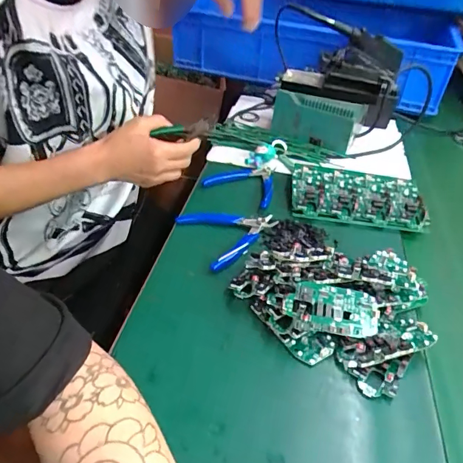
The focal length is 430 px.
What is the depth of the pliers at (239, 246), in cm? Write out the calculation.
Edge pixels: (175, 221), (279, 221)
Physical size across the line of sight ≈ 13.4 cm
Size in the image = 279 − 175 = 104 px
Depth = focal length × physical size / size in the image = 430 × 13.4 / 104 = 55.4 cm
